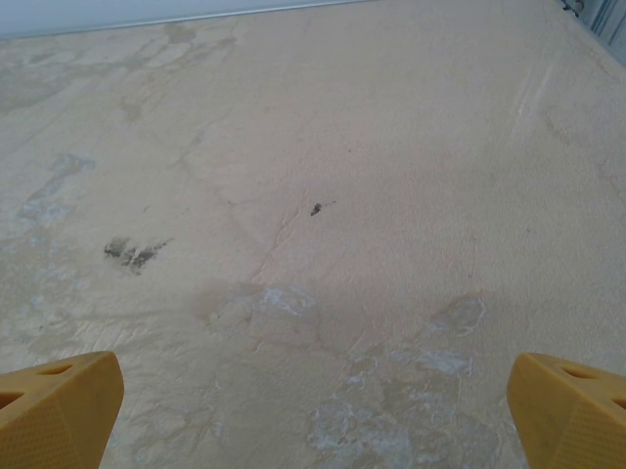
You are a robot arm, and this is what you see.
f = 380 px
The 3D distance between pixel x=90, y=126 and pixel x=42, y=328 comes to 15.7 centimeters.
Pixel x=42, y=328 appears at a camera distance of 17.4 centimeters.
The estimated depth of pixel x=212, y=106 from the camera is 27.4 centimeters.
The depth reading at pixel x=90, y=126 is 26.9 centimeters.
